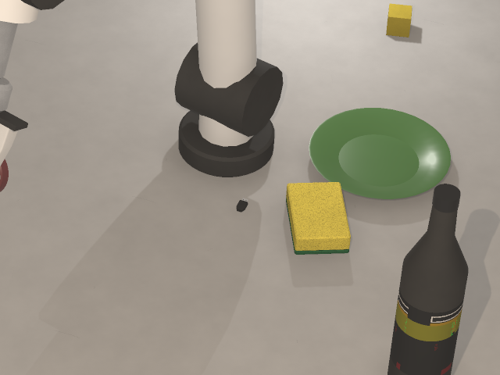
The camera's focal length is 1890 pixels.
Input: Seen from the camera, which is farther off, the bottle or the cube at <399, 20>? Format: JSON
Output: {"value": "cube"}
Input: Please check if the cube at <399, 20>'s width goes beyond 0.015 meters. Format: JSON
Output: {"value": true}
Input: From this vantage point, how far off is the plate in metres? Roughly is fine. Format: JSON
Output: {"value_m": 2.6}
